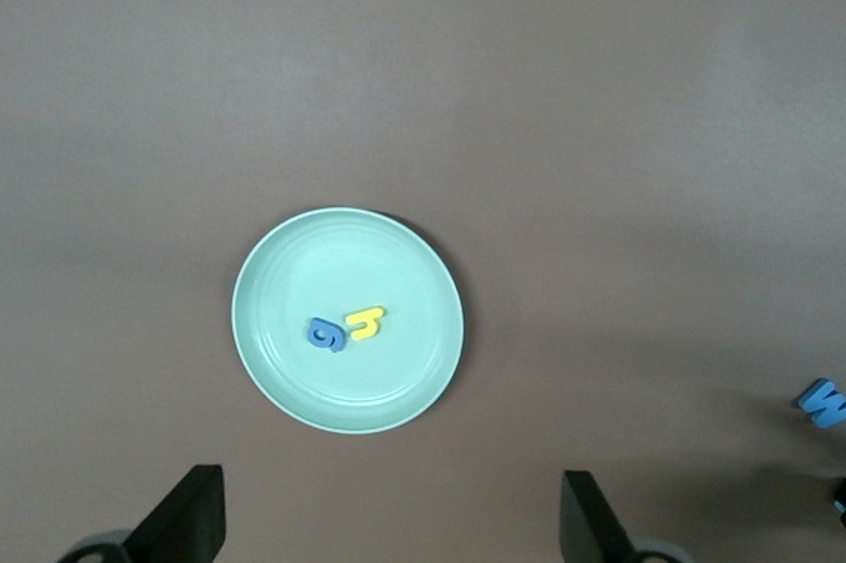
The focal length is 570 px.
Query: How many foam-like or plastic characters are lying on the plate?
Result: There are two characters on the plate.
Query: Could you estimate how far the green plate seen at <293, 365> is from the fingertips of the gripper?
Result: around 370 mm
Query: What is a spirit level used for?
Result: A spirit level is used to check whether a surface is perfectly horizontal or vertical.
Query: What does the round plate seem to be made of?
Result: The plate seems to be made of plastic.
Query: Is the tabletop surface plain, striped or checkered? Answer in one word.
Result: Plain
